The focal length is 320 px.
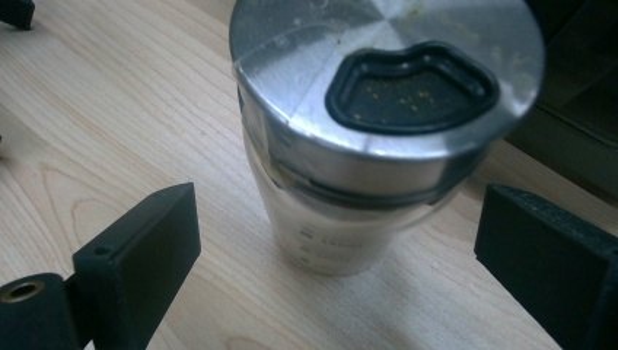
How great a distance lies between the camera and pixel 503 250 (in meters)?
0.08

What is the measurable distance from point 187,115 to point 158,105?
18 millimetres

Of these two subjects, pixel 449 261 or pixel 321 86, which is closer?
pixel 321 86

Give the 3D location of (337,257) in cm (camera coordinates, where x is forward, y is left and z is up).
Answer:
(10.2, -0.9, -2.6)

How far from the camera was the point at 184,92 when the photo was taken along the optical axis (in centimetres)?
17.6

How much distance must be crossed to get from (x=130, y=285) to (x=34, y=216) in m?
0.13

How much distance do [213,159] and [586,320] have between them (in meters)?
0.15

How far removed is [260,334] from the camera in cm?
12.8

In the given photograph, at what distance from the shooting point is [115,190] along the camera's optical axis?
0.15 meters

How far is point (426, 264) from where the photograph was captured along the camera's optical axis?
5.48 inches

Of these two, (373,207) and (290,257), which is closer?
(373,207)

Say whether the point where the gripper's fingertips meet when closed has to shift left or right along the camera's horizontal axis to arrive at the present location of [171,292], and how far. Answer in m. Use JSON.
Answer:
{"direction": "left", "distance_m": 0.042}

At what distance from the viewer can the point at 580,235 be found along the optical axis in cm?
6.5

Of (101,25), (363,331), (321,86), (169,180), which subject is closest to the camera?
(321,86)

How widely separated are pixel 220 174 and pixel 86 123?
81mm

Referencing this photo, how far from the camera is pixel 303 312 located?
13.1 cm

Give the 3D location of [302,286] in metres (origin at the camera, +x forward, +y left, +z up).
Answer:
(0.135, 0.003, -0.048)

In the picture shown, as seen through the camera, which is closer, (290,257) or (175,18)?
(290,257)

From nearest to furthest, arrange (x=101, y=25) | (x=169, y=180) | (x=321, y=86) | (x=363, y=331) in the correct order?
1. (x=321, y=86)
2. (x=363, y=331)
3. (x=169, y=180)
4. (x=101, y=25)

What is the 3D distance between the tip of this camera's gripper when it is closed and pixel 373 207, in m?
0.05

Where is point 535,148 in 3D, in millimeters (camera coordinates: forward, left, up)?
(151, -109, 13)

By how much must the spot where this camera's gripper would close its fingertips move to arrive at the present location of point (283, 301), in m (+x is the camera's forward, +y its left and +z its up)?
(0.021, 0.019, -0.046)

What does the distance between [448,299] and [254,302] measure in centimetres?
8.2

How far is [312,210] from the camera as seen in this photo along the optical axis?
2.69 inches

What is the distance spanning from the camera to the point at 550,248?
7.0 centimetres

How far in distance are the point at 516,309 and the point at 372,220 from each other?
4.25 inches

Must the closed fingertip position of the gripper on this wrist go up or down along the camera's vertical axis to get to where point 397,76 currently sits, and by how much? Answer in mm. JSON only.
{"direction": "up", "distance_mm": 23}
